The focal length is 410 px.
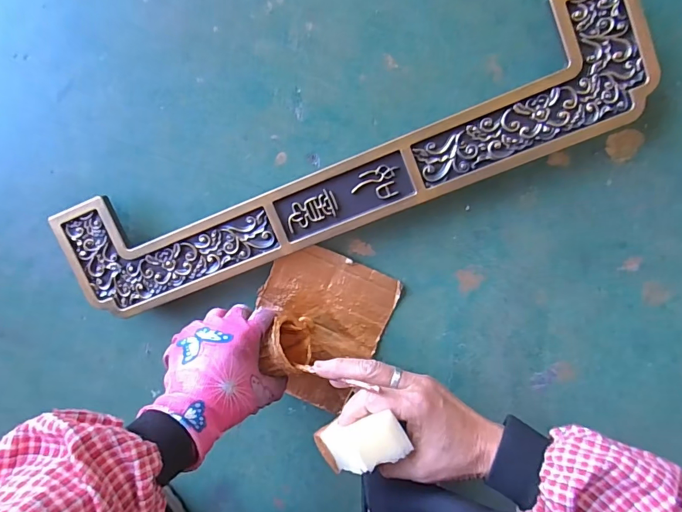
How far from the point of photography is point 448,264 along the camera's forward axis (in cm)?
43.5

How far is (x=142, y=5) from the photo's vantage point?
1.346ft

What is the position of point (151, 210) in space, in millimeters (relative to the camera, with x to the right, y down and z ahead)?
(-210, -51, 454)

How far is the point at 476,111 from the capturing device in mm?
375

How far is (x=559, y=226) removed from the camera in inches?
16.44

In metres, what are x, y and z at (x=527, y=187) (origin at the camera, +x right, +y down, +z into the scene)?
(0.189, -0.069, 0.414)

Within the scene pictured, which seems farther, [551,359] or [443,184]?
[551,359]

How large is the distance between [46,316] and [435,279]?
454 millimetres

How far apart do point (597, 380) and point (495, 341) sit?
0.117 m

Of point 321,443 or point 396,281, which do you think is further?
point 396,281

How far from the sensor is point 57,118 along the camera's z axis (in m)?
0.446

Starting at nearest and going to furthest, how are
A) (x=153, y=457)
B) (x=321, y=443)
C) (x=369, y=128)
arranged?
(x=153, y=457) → (x=321, y=443) → (x=369, y=128)

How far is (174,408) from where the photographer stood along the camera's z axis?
31.9 cm

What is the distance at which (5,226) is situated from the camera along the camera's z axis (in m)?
0.472

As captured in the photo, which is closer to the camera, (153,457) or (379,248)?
(153,457)

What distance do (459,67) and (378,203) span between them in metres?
0.155

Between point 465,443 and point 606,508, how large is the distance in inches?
3.59

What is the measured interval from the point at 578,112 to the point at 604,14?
8.2 cm

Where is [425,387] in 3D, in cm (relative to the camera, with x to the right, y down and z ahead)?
(6.7, 10.3, 33.0)

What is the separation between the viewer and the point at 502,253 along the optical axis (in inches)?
16.89

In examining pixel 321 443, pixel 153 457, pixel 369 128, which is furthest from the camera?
pixel 369 128

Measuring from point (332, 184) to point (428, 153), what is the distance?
9.7cm

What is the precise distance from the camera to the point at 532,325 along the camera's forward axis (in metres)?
0.440
